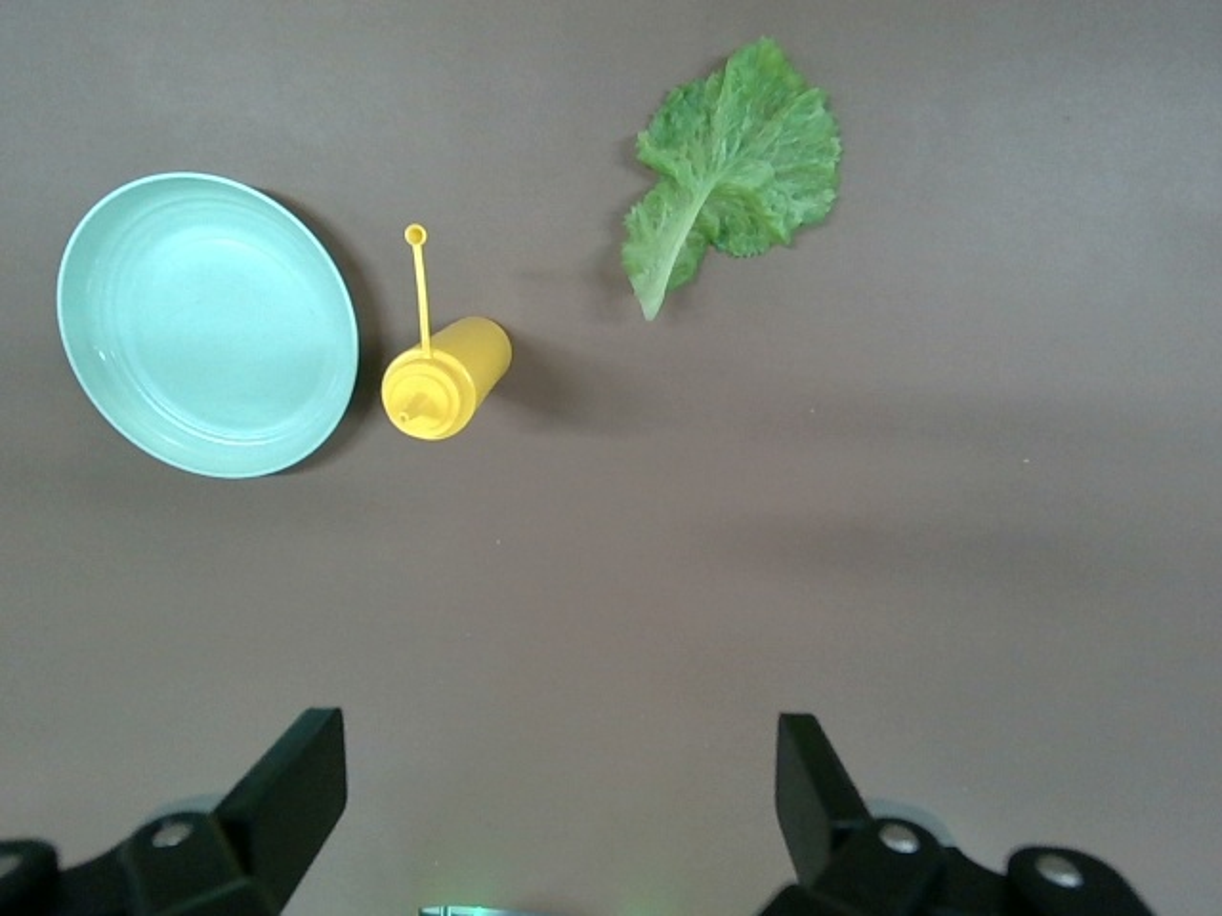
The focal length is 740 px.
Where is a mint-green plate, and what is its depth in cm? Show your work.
Pixel: (207, 327)
Edges: (91, 208), (325, 441)
Size in pixels = sqrt((325 - 91)**2 + (441 - 208)**2) = 330 px
Physical size ~ 20.1 cm
Distance = focal length * physical size / size in pixels = 740 * 20.1 / 330 = 45.1 cm
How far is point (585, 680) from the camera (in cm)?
57.7
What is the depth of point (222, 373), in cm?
50.8
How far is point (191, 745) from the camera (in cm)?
60.9
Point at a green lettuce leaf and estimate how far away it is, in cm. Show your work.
Pixel: (736, 168)
Edges: (624, 224), (829, 110)
Size in pixels = sqrt((829 - 624)**2 + (224 - 110)**2) = 235 px
Physical size ~ 14.1 cm
Distance = focal length * physical size / size in pixels = 740 * 14.1 / 235 = 44.4 cm
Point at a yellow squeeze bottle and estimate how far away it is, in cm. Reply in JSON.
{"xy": [442, 376], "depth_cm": 36.1}
